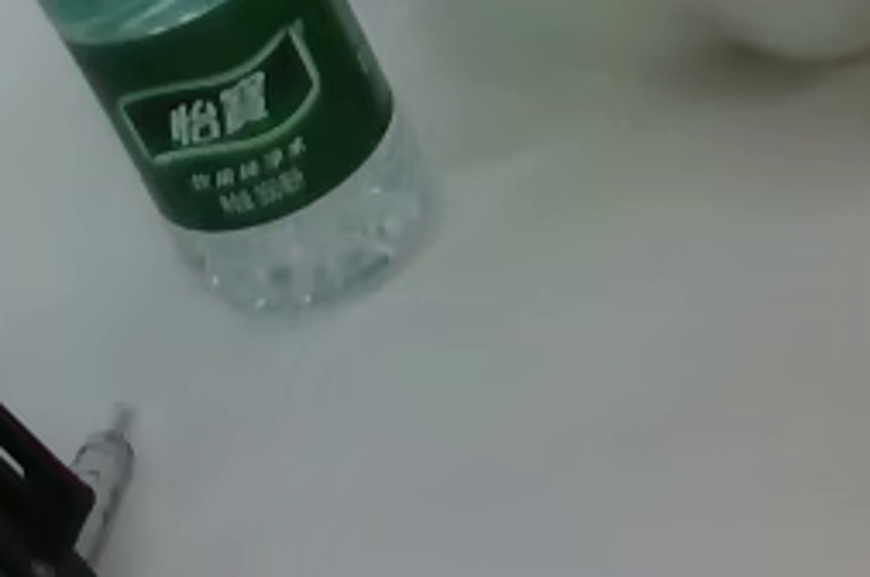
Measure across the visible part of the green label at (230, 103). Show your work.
Real span ≈ 5.4 cm
Edges: (132, 153), (359, 38)
Apparent span = sqrt((359 - 132)^2 + (153 - 38)^2) = 254 px
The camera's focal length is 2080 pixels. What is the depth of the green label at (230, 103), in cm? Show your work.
Distance = focal length * real span / apparent span = 2080 * 5.4 / 254 = 44.2 cm
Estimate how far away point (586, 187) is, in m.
0.457
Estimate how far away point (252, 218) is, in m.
0.444
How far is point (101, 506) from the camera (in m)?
0.431
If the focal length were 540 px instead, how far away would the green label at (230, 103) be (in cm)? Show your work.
Distance = focal length * real span / apparent span = 540 * 5.4 / 254 = 11.5 cm
